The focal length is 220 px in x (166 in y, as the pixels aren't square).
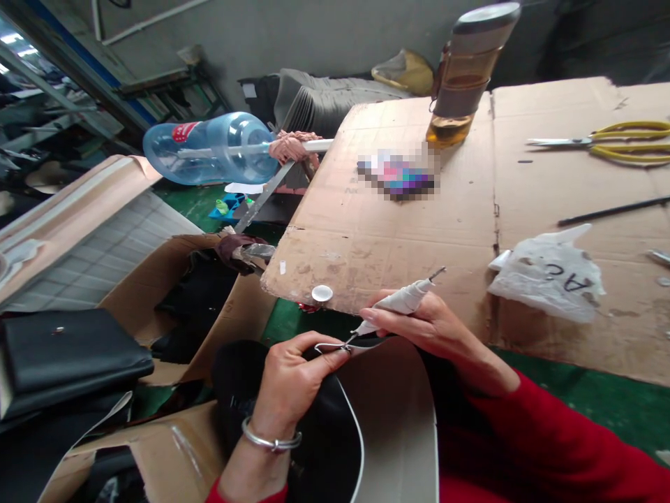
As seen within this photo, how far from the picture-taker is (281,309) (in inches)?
39.61

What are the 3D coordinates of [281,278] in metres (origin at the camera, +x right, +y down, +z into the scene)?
(-0.093, 0.061, 0.363)

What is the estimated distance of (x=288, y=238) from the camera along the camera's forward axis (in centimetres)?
40.4

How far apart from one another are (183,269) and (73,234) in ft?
1.338

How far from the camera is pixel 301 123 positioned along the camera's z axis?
0.777 meters

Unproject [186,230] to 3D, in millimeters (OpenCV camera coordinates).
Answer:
(-799, -150, 1094)

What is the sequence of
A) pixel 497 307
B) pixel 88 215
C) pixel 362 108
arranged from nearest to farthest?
pixel 497 307 → pixel 362 108 → pixel 88 215

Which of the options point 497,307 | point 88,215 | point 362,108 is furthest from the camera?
point 88,215

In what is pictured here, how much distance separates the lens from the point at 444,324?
0.758 ft

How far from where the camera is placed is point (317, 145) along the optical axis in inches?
23.64

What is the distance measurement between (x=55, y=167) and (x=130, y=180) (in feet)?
2.370

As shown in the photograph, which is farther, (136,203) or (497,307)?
(136,203)

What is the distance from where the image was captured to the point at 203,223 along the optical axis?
1.536 meters

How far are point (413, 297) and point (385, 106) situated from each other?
0.684 meters

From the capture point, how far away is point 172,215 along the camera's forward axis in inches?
40.58

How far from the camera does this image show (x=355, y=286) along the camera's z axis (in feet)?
1.104

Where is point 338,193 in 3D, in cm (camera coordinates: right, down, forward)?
(0.4, -15.5, 44.0)

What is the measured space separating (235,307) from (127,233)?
68.7cm

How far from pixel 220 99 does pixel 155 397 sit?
7.947 ft

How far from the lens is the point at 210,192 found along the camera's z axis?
1.710 meters

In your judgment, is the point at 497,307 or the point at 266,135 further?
the point at 266,135

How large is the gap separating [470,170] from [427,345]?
398 millimetres
